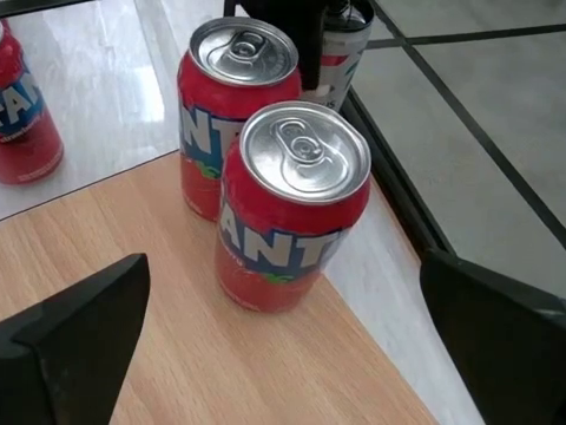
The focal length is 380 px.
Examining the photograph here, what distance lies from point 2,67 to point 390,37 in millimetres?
2336

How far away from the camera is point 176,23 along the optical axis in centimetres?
47.9

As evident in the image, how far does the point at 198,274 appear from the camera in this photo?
0.840ft

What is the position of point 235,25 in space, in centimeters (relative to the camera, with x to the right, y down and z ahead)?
(-2.5, -9.8, 20.0)

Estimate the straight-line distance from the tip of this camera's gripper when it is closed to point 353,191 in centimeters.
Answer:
5.8

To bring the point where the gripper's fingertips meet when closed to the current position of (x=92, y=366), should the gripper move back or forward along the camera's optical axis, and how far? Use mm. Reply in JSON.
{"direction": "back", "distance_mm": 38}

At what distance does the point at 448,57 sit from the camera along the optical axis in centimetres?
222.7

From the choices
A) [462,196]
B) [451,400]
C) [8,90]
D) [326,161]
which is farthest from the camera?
[462,196]

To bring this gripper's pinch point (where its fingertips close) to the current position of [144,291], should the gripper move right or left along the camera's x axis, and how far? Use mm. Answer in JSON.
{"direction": "left", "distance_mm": 37}

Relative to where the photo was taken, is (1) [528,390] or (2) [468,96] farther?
(2) [468,96]

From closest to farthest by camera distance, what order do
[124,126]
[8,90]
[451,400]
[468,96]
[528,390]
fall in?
1. [528,390]
2. [8,90]
3. [451,400]
4. [124,126]
5. [468,96]

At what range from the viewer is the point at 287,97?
19.0cm

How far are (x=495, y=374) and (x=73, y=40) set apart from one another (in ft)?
1.648

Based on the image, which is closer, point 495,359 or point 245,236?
point 495,359

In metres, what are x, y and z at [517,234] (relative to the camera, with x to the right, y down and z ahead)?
(0.889, 0.083, 1.552)

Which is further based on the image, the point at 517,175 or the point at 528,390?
the point at 517,175

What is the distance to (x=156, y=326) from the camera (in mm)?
231

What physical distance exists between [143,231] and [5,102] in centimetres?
12.6

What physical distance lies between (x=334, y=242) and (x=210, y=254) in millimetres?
122

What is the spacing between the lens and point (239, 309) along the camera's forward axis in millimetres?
248

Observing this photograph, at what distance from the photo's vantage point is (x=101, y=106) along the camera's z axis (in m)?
0.378

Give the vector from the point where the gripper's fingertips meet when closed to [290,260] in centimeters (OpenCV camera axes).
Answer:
(0.3, 0.3, 6.4)

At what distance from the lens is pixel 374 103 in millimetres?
1859

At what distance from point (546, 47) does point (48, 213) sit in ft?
9.834

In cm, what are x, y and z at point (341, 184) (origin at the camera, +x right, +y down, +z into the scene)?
(2.2, -1.1, 15.5)

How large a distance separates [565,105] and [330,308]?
2450 millimetres

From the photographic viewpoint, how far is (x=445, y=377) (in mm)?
294
